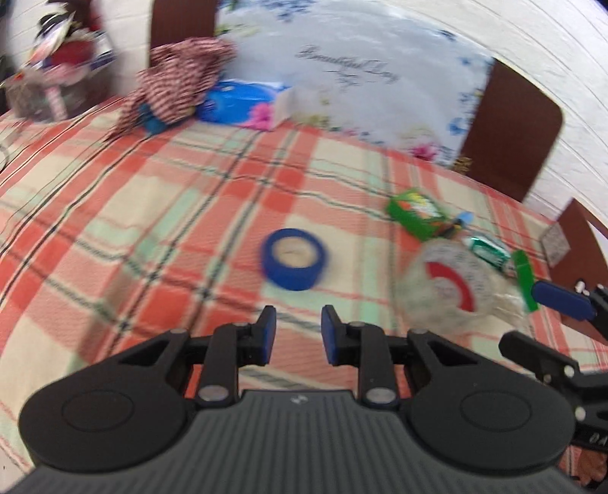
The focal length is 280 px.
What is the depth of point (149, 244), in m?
0.229
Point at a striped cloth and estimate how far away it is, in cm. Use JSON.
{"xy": [182, 72], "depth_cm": 32.7}
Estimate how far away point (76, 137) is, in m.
0.334
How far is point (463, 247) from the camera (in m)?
0.245
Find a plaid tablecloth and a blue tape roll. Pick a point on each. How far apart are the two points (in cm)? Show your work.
Plaid tablecloth: at (114, 213), depth ≈ 24.5 cm
Blue tape roll: at (293, 258), depth ≈ 24.1 cm
Offset across the image ≈ 18.8 cm
Depth offset = 24.5 - 24.1 = 0.4 cm
Total distance = √(offset across the image² + depth offset²) = √(18.8² + 0.4²) = 18.8 cm
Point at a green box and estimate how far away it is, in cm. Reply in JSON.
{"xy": [416, 211], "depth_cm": 30.0}
